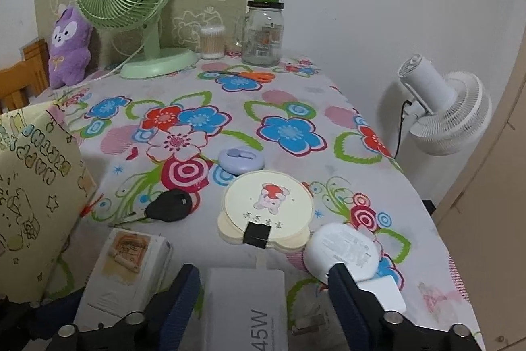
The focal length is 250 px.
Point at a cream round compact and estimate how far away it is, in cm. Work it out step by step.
Pixel: (266, 197)
Edges: (222, 202), (311, 217)
Size in pixels = √((311 - 222)² + (217 - 202)²) = 90 px
True size ≈ 7.1 cm
Depth = focal length × true size / size in pixels = 250 × 7.1 / 90 = 19.7 cm
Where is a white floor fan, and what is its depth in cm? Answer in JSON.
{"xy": [449, 112], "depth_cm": 47.0}
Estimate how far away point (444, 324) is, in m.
0.139
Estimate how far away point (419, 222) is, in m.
0.208
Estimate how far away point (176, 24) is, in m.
0.465
